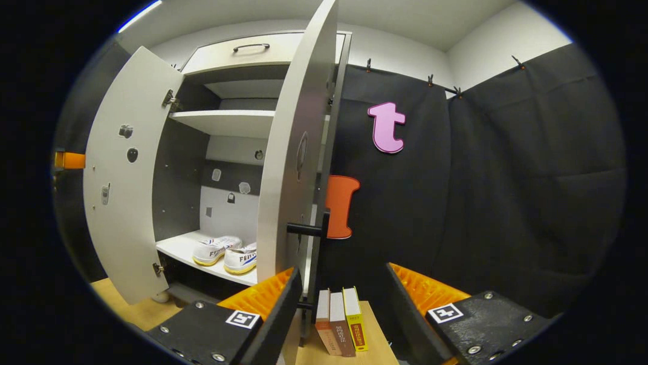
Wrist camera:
Estimate the real-world distance between the bottom shelf at pixel column 181, row 247 and pixel column 424, row 170. Measure in cm. Return JSON.
Answer: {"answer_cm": 104.1}
Give me the depth of pixel column 474, row 192. Measure in cm. Return JSON.
Answer: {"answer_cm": 65.3}
Could you estimate how far the bottom shelf at pixel column 181, row 247 is from the camera, in cm? Return JSON.
Answer: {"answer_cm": 49.5}
Is pixel column 406, row 160 at less than 130cm from the camera? Return JSON.
Answer: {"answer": true}
Let me know the depth of pixel column 424, row 170. Measure in cm. Return JSON.
Answer: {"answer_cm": 77.8}
